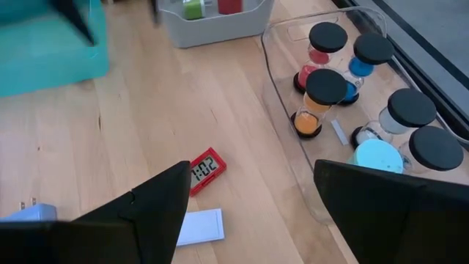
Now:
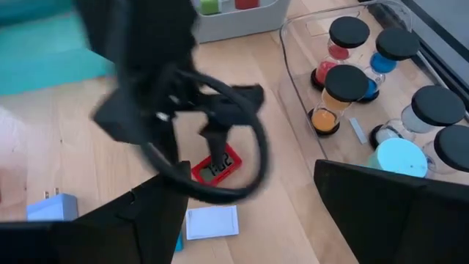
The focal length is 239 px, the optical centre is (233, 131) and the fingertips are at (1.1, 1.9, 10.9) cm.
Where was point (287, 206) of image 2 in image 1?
[272, 209]
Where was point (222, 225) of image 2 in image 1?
[207, 230]
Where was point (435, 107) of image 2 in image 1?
[410, 109]
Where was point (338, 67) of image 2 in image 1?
[319, 71]
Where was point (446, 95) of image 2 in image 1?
[419, 98]
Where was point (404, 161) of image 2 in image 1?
[382, 162]
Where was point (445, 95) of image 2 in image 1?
[418, 98]
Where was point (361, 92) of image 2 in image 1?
[341, 95]
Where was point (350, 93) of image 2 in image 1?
[331, 96]
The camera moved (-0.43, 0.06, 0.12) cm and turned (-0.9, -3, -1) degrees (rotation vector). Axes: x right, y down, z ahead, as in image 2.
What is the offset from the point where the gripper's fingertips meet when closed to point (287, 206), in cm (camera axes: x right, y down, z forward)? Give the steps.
Same point in image 1: (272, 209)
Lens distortion: small
With the camera's turn undone = (272, 209) rotated by (0.9, 3, 1) degrees = (283, 206)
Parallax in x = 283 - 287 = -4 px, too small to triangulate
Estimated depth: about 30.2 cm
Right of the camera = (x - centre x) * depth / focal length = (287 - 233) * 30.2 / 239 = 6.8 cm
Down from the camera = (y - centre y) * depth / focal length = (206 - 131) * 30.2 / 239 = 9.5 cm
Offset = (right, down, depth) - fingertips = (6.8, 9.5, 30.2) - (1.1, 1.9, 10.9) = (5.7, 7.6, 19.3) cm
If I closed now, would that point be between the fingertips? no
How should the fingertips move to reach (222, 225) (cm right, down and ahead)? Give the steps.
Same point in image 1: (207, 230)
Lens distortion: small
With the camera's turn undone = (207, 230) rotated by (0.9, 3, 1) degrees = (218, 225)
Parallax in x = 218 - 222 = -4 px, too small to triangulate
Estimated depth: about 28.1 cm
Right of the camera = (x - centre x) * depth / focal length = (222 - 233) * 28.1 / 239 = -1.3 cm
Down from the camera = (y - centre y) * depth / focal length = (225 - 131) * 28.1 / 239 = 11.1 cm
Offset = (right, down, depth) - fingertips = (-1.3, 11.1, 28.1) - (1.1, 1.9, 10.9) = (-2.4, 9.2, 17.2) cm
If I closed now, would that point be between the fingertips? no
